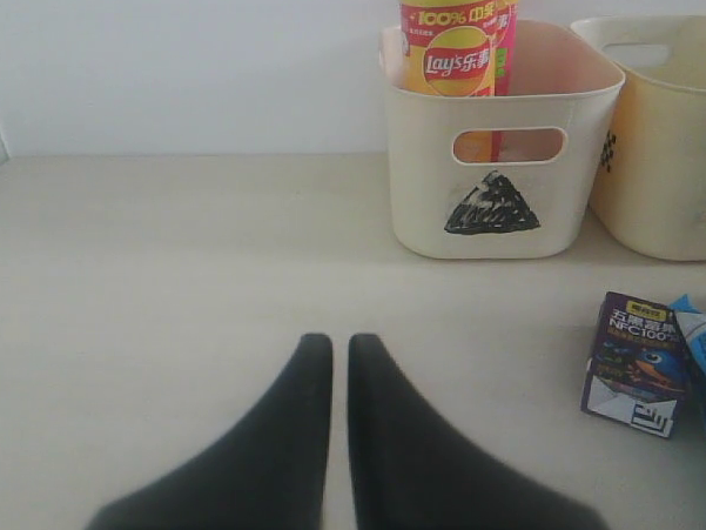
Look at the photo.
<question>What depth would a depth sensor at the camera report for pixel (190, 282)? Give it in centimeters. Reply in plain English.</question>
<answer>Close to 47.5 centimeters.</answer>
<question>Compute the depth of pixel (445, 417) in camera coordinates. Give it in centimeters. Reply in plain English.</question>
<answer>About 35.1 centimeters from the camera.</answer>
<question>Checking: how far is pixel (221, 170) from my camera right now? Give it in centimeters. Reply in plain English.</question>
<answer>Pixel (221, 170) sits about 66.0 centimeters away.</answer>
